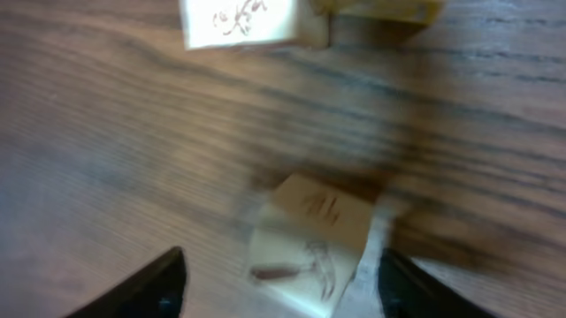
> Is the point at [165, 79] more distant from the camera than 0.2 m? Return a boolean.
False
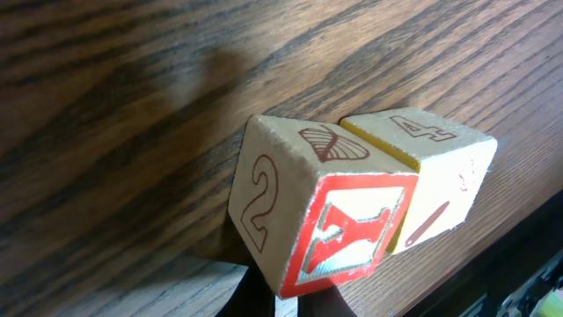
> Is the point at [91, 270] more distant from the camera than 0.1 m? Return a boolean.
False
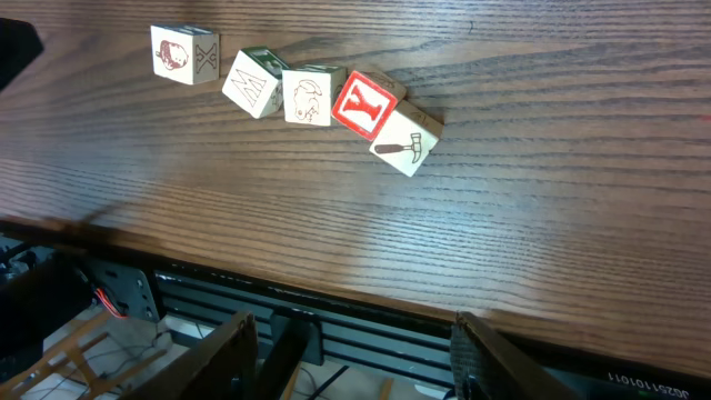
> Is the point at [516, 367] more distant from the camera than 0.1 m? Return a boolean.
False
